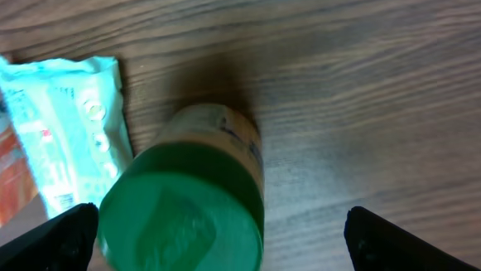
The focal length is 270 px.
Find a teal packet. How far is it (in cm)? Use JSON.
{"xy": [62, 95], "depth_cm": 15.0}
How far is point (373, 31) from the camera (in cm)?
14.3
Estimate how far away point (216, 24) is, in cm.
15.1
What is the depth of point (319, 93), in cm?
15.7
